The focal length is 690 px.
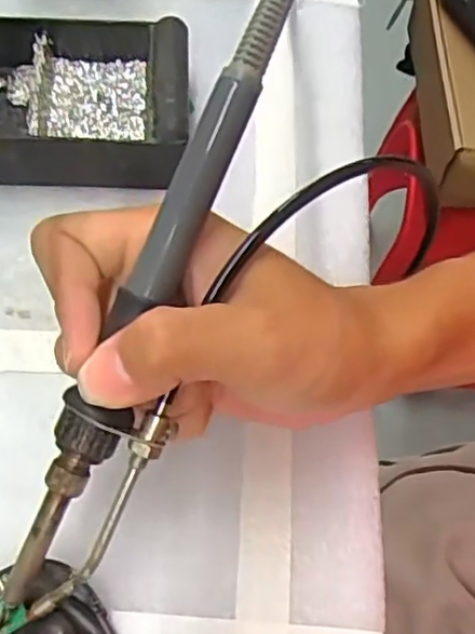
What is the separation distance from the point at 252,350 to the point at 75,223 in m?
0.068

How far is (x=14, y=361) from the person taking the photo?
27.8cm

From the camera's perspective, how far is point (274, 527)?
0.253 metres

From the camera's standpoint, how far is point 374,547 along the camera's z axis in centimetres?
25.8

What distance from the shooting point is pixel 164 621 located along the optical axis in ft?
0.765

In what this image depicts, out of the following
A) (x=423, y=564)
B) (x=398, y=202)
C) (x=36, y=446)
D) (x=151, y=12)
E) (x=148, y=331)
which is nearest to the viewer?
(x=148, y=331)

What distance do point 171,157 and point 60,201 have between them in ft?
0.184

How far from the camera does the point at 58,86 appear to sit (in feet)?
1.126

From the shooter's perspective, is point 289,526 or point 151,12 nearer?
point 289,526

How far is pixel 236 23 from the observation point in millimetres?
408

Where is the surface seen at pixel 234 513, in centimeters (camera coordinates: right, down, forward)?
(-0.1, 7.4, 25.3)

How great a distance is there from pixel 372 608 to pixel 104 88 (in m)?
0.262

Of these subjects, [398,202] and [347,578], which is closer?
[347,578]

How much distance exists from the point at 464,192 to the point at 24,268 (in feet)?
1.767

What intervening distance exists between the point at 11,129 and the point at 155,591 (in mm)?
226

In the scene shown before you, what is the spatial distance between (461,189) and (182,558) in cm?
57.5

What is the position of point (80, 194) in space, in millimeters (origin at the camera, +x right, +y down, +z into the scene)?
(-73, -56, 324)

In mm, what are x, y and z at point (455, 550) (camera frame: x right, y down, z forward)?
(115, 123, 361)

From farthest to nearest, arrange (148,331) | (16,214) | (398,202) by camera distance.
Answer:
(398,202), (16,214), (148,331)

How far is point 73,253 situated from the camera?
20.7cm

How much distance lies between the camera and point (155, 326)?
18.3 cm

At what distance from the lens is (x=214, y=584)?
0.791 feet

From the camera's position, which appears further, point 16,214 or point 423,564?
point 423,564
